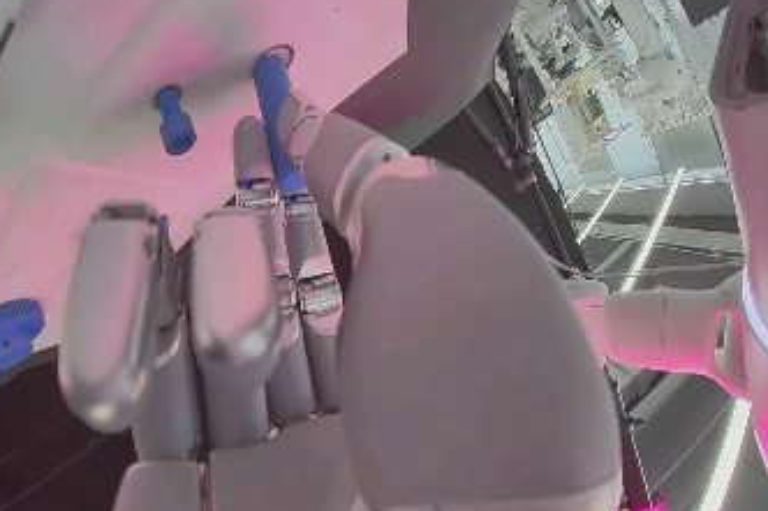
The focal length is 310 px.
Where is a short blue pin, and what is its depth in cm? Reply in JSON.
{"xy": [172, 116], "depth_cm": 10.2}
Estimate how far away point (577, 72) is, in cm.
255.2
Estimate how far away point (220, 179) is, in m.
0.204
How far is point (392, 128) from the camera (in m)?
0.397
